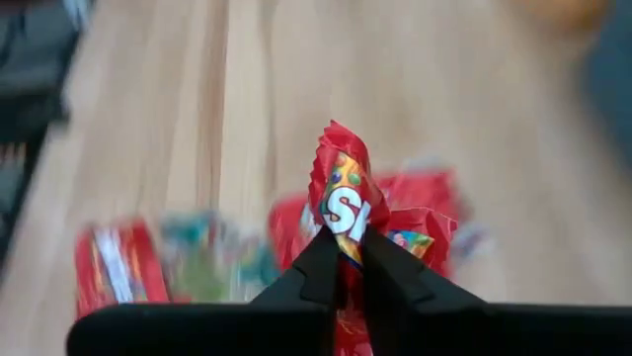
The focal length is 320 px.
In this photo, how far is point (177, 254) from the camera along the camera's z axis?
22.9cm

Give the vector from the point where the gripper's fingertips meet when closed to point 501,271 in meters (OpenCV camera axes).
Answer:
(0.102, 0.037, 0.084)

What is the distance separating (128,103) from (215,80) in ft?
0.300

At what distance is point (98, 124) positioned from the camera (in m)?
0.309

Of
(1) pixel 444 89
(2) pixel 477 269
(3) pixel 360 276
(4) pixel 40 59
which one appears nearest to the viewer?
(3) pixel 360 276

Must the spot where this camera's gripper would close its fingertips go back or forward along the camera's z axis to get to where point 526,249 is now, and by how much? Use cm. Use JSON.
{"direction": "forward", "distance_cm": 8.6}

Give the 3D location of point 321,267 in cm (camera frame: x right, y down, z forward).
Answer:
(0.1, 2.0, 7.3)

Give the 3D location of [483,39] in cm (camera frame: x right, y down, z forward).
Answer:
(14.3, -12.0, 27.1)

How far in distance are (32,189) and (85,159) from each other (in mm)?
54

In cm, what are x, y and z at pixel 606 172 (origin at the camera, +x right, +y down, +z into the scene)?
(19.0, -0.5, 20.6)

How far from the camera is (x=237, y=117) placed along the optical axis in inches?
11.10

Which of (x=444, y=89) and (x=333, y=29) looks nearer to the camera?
(x=444, y=89)

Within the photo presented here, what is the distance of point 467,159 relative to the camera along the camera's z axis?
0.227 meters

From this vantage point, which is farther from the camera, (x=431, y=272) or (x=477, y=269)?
(x=477, y=269)

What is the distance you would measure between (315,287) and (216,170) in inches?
8.50

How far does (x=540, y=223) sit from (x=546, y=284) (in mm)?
37

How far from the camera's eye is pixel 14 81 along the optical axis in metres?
0.357

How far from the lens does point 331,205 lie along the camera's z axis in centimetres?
9.7

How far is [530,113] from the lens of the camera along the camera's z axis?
0.234 meters

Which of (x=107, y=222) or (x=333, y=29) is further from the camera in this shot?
(x=333, y=29)

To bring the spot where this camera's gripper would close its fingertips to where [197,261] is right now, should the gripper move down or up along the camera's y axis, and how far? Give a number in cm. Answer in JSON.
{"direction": "down", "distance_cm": 4.0}

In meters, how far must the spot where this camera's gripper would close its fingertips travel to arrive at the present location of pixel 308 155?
0.148

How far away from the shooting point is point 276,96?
284 mm

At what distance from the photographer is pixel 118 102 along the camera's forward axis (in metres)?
0.317

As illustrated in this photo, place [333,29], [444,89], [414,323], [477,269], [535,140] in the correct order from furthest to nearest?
[333,29]
[444,89]
[535,140]
[477,269]
[414,323]

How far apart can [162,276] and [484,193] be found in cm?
22.9

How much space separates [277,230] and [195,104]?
15.7cm
